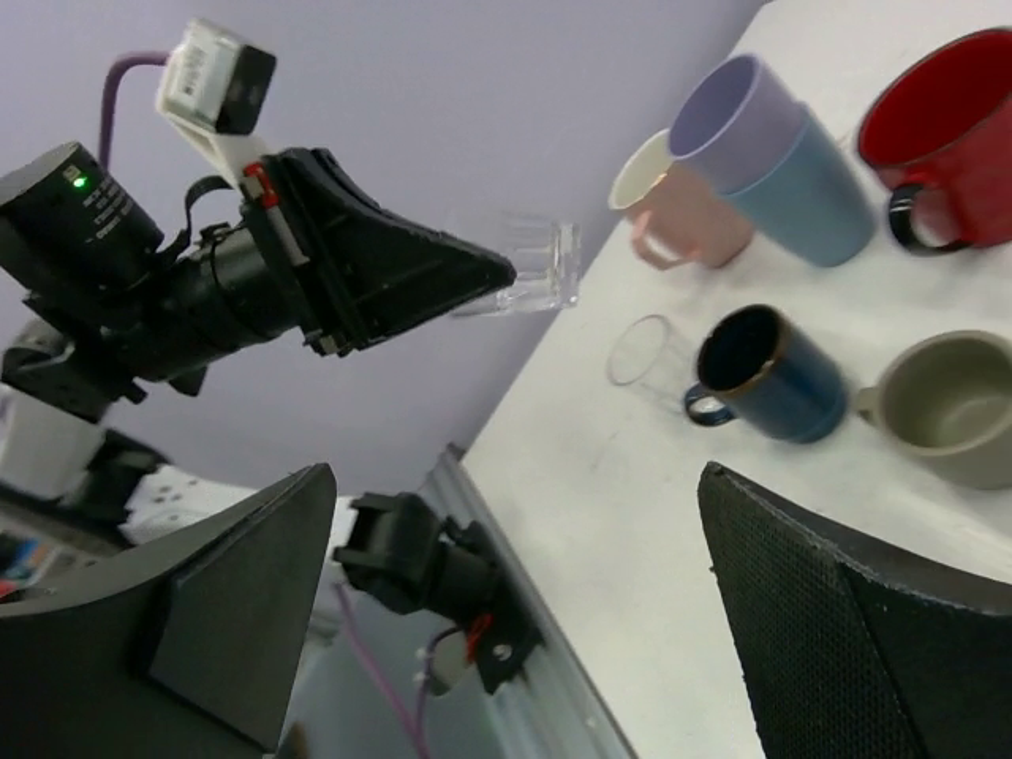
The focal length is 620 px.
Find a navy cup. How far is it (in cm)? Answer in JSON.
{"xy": [770, 378], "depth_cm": 34.7}
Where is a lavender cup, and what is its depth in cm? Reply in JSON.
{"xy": [739, 122], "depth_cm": 36.9}
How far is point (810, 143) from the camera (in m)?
0.388
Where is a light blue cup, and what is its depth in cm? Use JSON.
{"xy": [810, 206], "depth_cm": 40.8}
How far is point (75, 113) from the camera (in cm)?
62.1
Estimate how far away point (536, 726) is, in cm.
45.7
